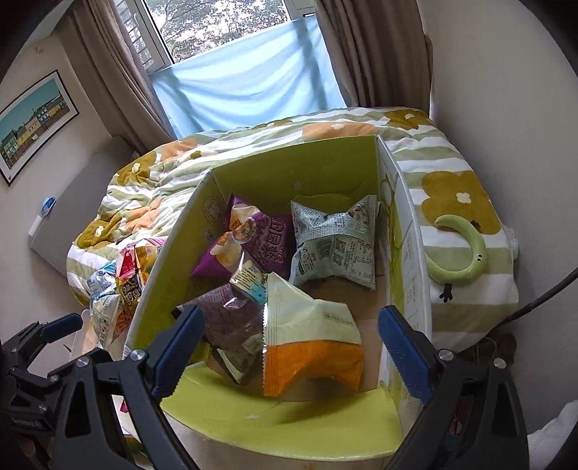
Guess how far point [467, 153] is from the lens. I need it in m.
~0.672 m
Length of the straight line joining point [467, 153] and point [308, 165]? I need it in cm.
~89.7 cm
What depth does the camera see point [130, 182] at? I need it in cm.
~104.2 cm
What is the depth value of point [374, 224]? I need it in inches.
~10.1 in
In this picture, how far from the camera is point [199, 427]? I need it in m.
~0.107 m
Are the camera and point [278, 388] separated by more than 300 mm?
no
